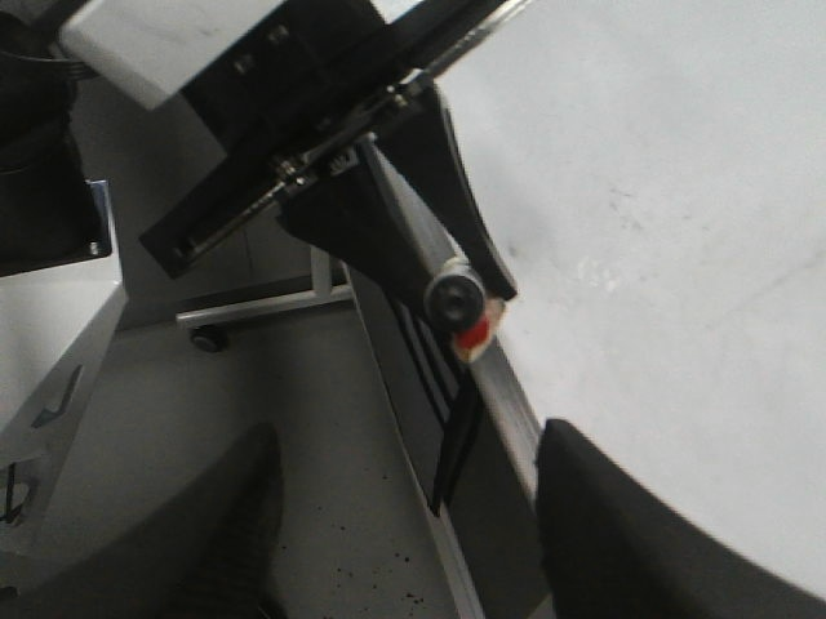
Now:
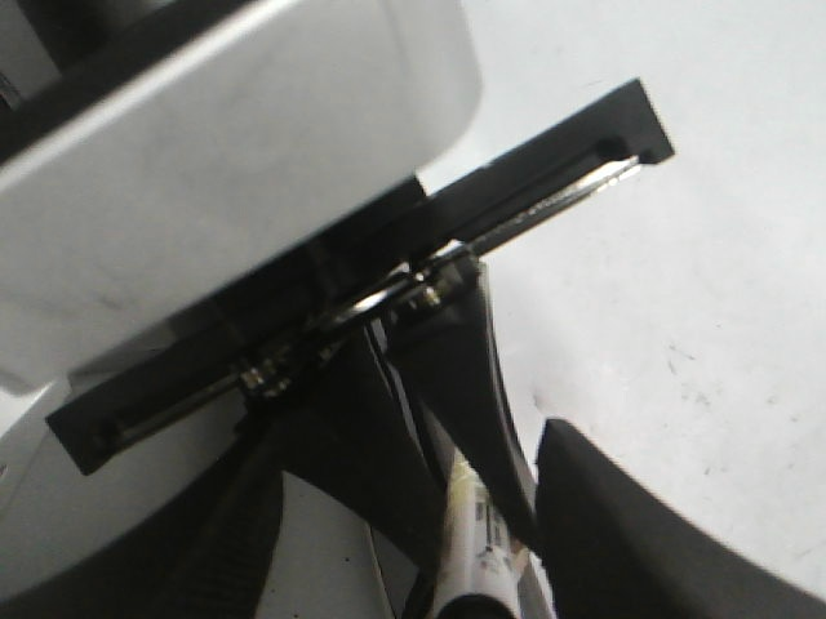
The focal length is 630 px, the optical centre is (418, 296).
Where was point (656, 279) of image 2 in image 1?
[600, 138]
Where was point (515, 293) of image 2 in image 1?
[489, 170]
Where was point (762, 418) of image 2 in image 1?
[681, 231]
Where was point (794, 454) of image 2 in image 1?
[705, 253]
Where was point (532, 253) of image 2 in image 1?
[500, 135]
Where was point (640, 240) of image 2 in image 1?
[587, 109]
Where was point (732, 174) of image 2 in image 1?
[658, 41]
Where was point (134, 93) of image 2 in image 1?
moved
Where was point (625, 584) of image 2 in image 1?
on the gripper
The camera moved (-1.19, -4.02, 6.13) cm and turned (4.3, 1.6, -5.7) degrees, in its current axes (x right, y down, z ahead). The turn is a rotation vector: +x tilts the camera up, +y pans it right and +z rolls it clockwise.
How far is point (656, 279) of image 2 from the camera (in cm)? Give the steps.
Same point in image 1: (600, 138)
Lens distortion: small
Without the rotation = (600, 138) rotated by (-4.3, -1.6, 5.7) degrees = (591, 206)
Disparity in y = 206 − 279 = -73 px
Pixels from centre = 206 − 296 = -90 px
Depth = (focal length × move down − pixels from centre × move ahead) ÷ disparity = (630 × (-4.02) − (-90) × 6.13) ÷ (-73) = (-2532.6 − (-551.7)) ÷ (-73) = -1980.9 ÷ (-73) = 27.1 cm
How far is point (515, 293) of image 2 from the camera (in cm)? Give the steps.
Same point in image 1: (489, 170)
Lens distortion: small
Without the rotation = (489, 170) rotated by (-4.3, -1.6, 5.7) degrees = (480, 225)
Disparity in y = 225 − 293 = -68 px
Pixels from centre = 225 − 296 = -71 px
Depth = (focal length × move down − pixels from centre × move ahead) ÷ disparity = (630 × (-4.02) − (-71) × 6.13) ÷ (-68) = (-2532.6 − (-435.23)) ÷ (-68) = -2097.37 ÷ (-68) = 30.8 cm
